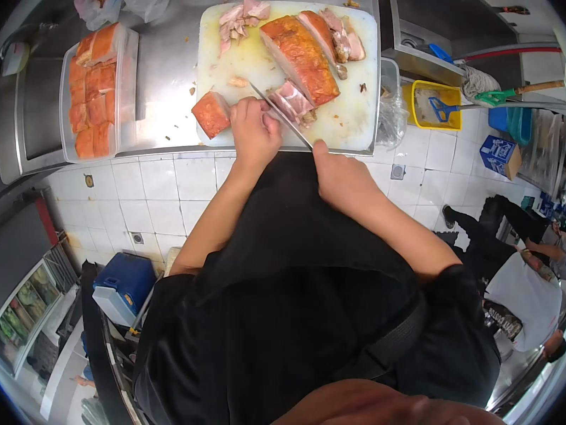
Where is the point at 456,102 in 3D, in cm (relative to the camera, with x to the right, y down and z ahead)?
(105.1, -65.5, 86.9)

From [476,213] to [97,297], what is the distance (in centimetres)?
342.2

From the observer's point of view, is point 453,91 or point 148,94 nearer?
point 148,94

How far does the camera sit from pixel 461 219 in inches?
60.90

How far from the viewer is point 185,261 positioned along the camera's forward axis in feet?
1.114

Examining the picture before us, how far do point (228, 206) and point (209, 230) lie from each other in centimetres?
5.3

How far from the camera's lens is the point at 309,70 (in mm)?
328

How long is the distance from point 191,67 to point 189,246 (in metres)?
0.387

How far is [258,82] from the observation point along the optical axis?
392mm

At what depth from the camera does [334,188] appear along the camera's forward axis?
298 millimetres

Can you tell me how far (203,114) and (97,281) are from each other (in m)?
1.718

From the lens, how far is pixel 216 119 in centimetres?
35.5

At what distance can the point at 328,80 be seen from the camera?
1.125 ft

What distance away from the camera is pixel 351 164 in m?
0.305

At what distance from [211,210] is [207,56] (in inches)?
12.74

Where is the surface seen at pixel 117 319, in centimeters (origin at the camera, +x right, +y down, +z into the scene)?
(-119.5, 79.0, 109.3)

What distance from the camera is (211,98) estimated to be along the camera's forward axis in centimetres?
34.1

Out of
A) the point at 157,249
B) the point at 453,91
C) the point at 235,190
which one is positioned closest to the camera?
the point at 235,190

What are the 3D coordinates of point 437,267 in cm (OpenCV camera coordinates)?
(22.7, 8.3, 25.5)

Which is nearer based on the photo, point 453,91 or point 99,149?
point 99,149

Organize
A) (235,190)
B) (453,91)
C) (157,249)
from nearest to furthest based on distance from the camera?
(235,190), (453,91), (157,249)

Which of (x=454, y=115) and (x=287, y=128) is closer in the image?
(x=287, y=128)

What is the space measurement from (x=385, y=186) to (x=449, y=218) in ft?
2.645
